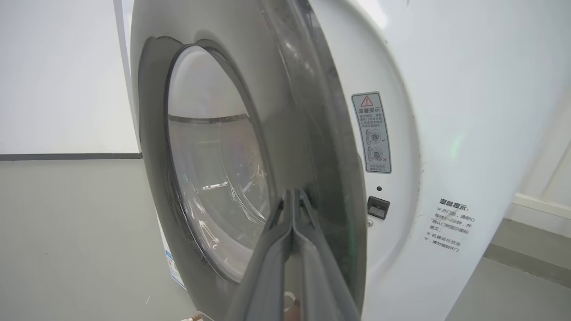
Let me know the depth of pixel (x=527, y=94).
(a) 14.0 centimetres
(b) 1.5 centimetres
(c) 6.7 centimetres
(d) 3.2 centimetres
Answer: a
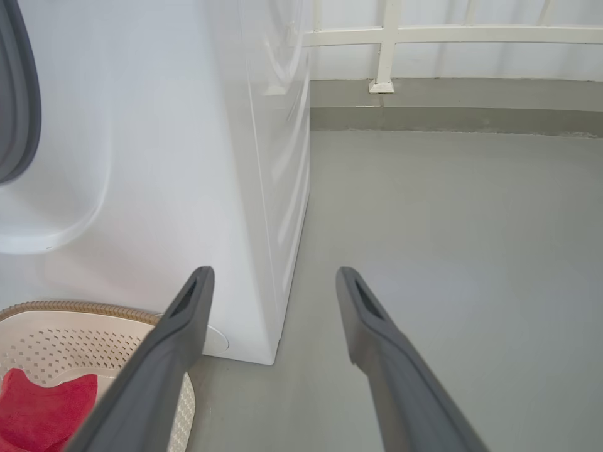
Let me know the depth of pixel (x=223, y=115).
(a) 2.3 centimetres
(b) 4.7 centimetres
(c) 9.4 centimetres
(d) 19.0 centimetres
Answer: d
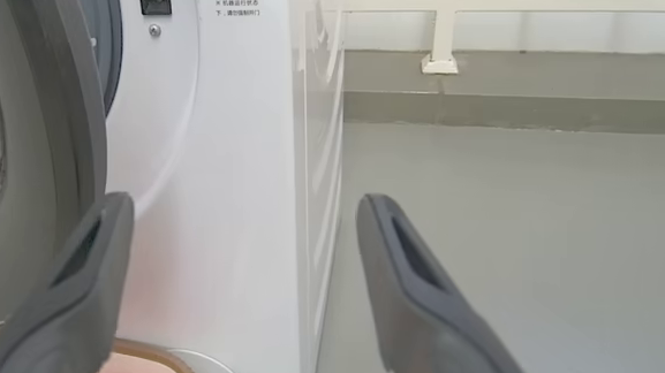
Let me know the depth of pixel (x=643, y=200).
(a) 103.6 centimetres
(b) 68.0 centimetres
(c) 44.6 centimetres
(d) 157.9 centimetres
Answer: a
